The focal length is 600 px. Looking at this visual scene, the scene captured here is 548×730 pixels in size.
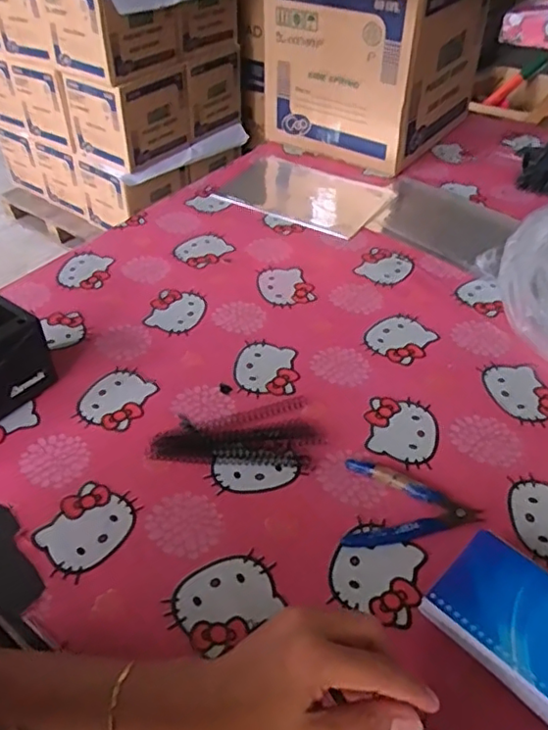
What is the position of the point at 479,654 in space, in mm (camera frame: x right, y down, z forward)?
(142, 200, 426)

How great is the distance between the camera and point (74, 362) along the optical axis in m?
0.69

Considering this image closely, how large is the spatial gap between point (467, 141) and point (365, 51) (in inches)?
13.79

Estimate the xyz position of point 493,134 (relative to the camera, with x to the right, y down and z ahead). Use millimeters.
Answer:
(451, -475, 1220)

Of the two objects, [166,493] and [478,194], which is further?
[478,194]

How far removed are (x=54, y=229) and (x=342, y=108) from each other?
189.0 cm

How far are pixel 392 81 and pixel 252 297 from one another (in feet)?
1.52

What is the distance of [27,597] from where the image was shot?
485mm

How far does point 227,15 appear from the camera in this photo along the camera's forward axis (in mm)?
2284

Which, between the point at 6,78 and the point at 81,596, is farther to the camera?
the point at 6,78

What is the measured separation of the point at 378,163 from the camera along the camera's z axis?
1040 mm

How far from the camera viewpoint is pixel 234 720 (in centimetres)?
33.8

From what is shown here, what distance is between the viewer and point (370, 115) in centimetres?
102.3

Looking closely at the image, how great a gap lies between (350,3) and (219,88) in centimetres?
157.0

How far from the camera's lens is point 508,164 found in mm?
1091

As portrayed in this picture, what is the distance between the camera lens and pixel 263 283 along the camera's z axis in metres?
0.80

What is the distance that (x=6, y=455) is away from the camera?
59.0 centimetres

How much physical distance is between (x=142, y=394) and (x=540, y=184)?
74.9 centimetres

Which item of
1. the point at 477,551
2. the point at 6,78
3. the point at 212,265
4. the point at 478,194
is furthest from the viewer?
the point at 6,78

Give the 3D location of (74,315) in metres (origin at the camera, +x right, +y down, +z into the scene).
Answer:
(-0.255, -0.064, 0.752)

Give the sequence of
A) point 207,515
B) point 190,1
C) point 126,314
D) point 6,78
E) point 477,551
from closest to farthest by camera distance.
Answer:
point 477,551
point 207,515
point 126,314
point 190,1
point 6,78

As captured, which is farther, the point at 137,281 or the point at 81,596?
the point at 137,281

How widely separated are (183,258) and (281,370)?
28.5 centimetres
